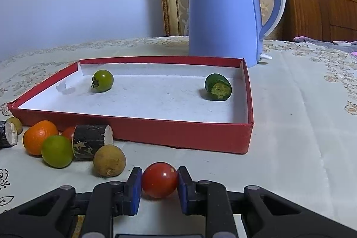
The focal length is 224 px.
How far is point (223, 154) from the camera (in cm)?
20.3
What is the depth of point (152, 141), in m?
0.222
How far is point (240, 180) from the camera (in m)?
0.171
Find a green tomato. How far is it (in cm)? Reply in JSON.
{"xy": [102, 81], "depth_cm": 33.7}
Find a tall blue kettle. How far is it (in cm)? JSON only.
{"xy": [227, 10], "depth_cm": 35.2}
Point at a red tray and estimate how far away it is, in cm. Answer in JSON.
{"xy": [185, 129], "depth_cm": 20.0}
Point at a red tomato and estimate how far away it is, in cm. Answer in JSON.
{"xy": [160, 180], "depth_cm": 12.9}
